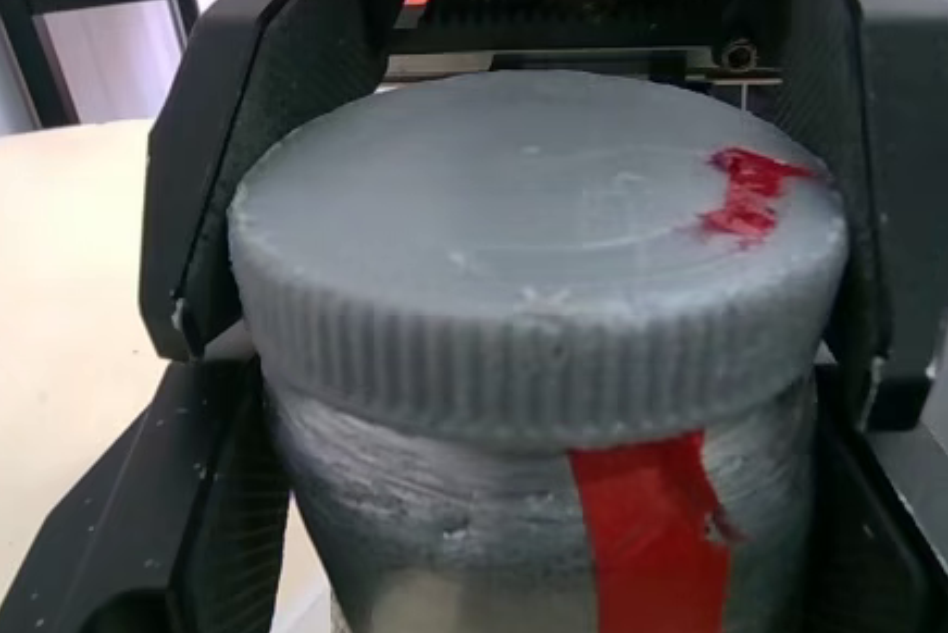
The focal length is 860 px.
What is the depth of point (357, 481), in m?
0.065
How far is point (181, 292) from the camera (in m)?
0.070
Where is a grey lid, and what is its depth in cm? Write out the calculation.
Pixel: (531, 249)
Edge pixels: (233, 258), (842, 258)
Span in the image = 842 - 233 = 609 px
Real span ≈ 4.4 cm
Depth = focal length * real span / span in the image = 860 * 4.4 / 609 = 6.2 cm
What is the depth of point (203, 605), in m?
0.063
